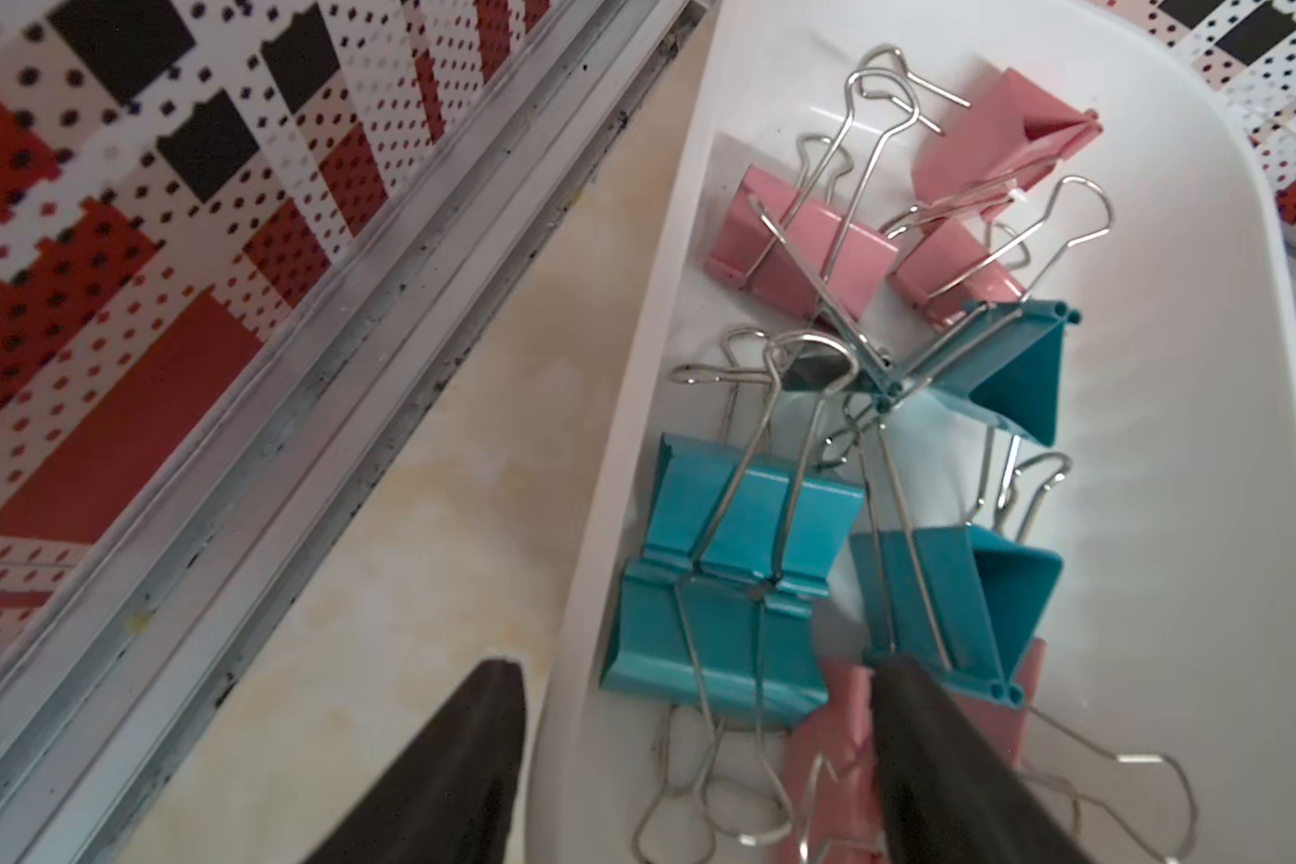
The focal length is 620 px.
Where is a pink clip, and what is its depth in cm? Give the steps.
Pixel: (1019, 130)
Opposite edges: (969, 107), (1031, 186)
Size in pixels = √((1031 − 969)² + (186 − 107)²) = 100 px
Physical size ≈ 3.1 cm
Distance = focal length × physical size / size in pixels = 620 × 3.1 / 100 = 19.2 cm
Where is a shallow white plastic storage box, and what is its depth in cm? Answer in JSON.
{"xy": [1192, 628], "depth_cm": 15.8}
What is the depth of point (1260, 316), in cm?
16.5
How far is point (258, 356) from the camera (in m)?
0.204
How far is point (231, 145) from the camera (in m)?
0.154
